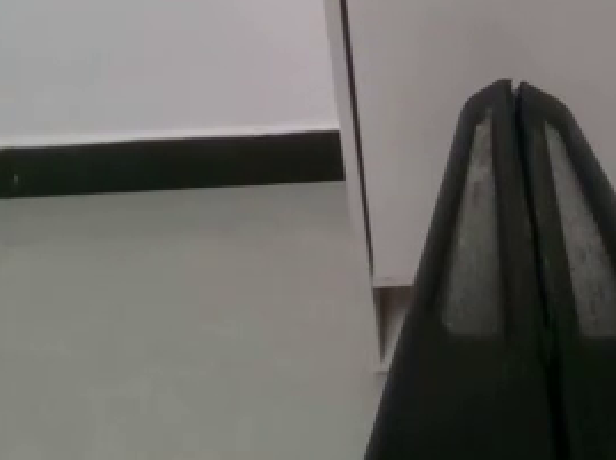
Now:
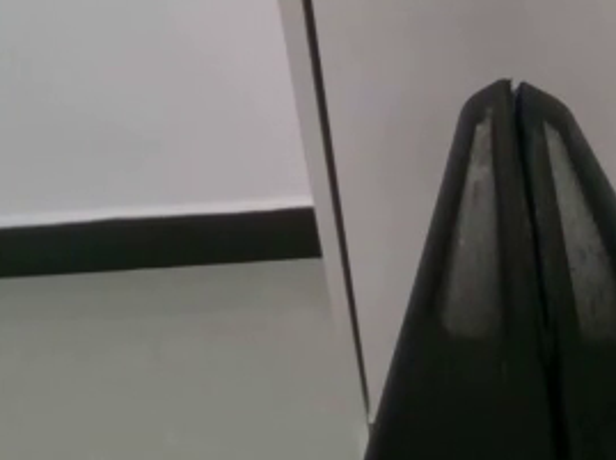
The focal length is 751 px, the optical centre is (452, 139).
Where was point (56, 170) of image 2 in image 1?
[97, 92]
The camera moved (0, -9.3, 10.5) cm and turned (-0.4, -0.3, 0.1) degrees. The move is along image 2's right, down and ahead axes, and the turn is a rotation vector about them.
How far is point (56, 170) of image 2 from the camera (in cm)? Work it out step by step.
Match in image 1: (97, 92)
Lens distortion: small
Corrected for the turn = (97, 92) rotated by (0.4, 0.3, -0.1) degrees = (102, 87)
Parallax in y = 87 - 170 = -83 px
Pixels from centre = 87 - 139 = -52 px
Depth = (focal length · move down - pixels from centre · move ahead) / parallax = (751 · (-9.3) - (-52) · 10.5) / (-83) = (-6984.3 - (-546)) / (-83) = -6438.3 / (-83) = 77.6 cm
